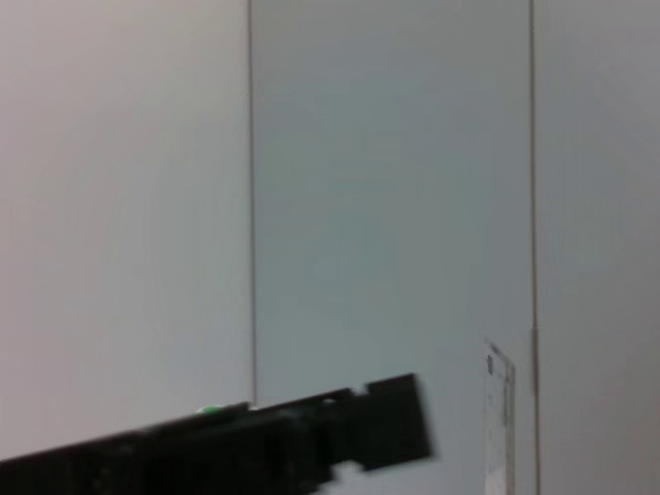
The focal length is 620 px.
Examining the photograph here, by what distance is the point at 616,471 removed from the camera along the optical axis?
0.431 metres

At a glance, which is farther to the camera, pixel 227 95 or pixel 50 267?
pixel 227 95

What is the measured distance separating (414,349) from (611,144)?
247 mm

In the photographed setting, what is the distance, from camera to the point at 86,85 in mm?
699

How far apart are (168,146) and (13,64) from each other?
0.584 feet

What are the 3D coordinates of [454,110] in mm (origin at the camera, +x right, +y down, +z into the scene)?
(101, -120, 542)

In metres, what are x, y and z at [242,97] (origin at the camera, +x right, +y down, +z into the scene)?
(-0.121, -0.194, 0.802)

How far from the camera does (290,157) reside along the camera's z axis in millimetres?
735

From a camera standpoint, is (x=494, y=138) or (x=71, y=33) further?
(x=71, y=33)

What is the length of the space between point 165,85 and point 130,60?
0.152 ft

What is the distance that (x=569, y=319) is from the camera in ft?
1.502

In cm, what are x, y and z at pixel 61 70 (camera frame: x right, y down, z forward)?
(-30.0, -19.4, 68.5)

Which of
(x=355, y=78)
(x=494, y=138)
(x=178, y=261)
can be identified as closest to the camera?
(x=494, y=138)

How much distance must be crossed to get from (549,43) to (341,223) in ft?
0.894

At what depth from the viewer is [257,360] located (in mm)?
793

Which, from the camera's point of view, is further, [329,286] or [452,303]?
[329,286]

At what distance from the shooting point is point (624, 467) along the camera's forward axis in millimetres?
426

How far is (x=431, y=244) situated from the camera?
56.1 cm

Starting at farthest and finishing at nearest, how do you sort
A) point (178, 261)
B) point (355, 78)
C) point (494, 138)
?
point (178, 261)
point (355, 78)
point (494, 138)

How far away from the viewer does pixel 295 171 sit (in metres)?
0.727

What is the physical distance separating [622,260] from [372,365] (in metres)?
0.271

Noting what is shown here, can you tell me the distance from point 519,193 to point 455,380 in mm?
169

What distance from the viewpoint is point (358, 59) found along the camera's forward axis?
641mm
